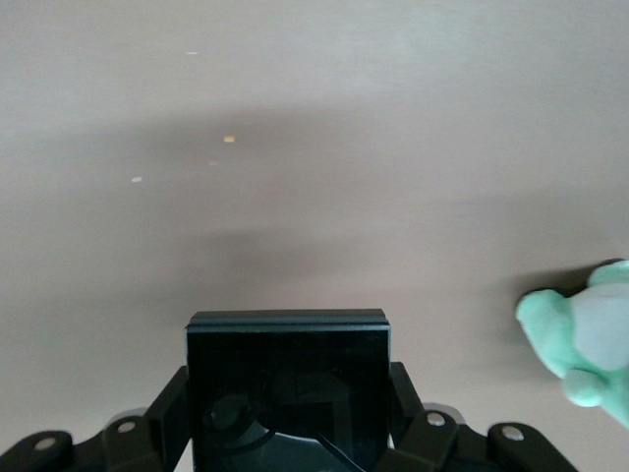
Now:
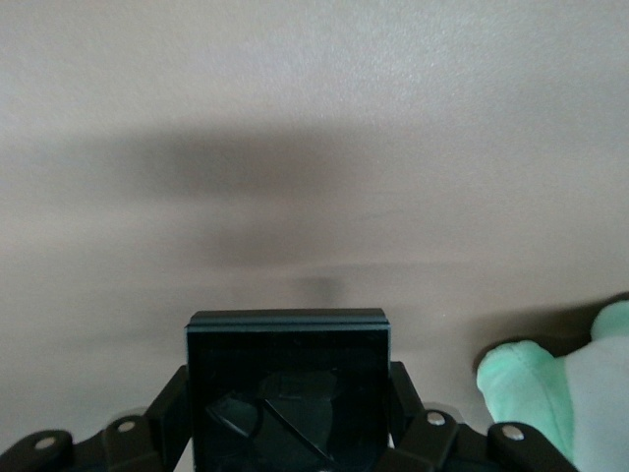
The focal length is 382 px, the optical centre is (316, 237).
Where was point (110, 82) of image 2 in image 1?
[322, 147]
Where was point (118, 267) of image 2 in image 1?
[312, 249]
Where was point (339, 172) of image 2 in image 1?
[445, 194]
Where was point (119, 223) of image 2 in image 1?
[316, 224]
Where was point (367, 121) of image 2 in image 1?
[462, 166]
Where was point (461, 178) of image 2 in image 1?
[513, 196]
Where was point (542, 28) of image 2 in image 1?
[561, 115]
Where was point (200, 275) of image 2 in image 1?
[359, 253]
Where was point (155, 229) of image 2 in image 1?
[337, 227]
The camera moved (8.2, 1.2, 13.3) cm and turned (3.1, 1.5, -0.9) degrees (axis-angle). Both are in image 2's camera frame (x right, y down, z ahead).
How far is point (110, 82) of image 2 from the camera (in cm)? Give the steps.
Same point in image 1: (322, 147)
Lens distortion: small
Corrected for the turn = (322, 147) rotated by (-3.1, -1.5, 0.9) degrees = (313, 169)
Disparity in x = 313 - 110 = 203 px
Pixels from centre = 313 - 316 = -3 px
Depth = (focal length * move right - pixels from centre * move ahead) / disparity = (382 * 8.2 - (-3) * 13.3) / 203 = (3132.4 - (-39.9)) / 203 = 3172.3 / 203 = 15.6 cm
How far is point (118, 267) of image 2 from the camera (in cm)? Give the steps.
Same point in image 1: (312, 249)
Lens distortion: small
Corrected for the turn = (312, 249) rotated by (-3.1, -1.5, 0.9) degrees = (302, 270)
Disparity in x = 302 - 118 = 184 px
Pixels from centre = 302 - 316 = -14 px
Depth = (focal length * move right - pixels from centre * move ahead) / disparity = (382 * 8.2 - (-14) * 13.3) / 184 = (3132.4 - (-186.2)) / 184 = 3318.6 / 184 = 18.0 cm
